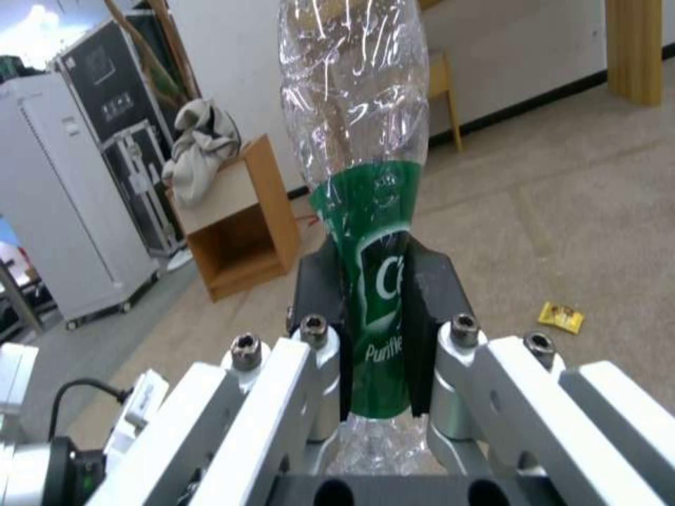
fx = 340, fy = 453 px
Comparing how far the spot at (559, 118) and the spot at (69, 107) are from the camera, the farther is the spot at (69, 107).
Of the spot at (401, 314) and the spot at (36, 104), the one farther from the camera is the spot at (36, 104).
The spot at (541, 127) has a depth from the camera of 5.3 feet.
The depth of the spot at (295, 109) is 0.3 feet.
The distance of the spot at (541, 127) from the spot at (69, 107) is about 8.0 feet.
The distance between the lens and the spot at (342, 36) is 0.3 feet.
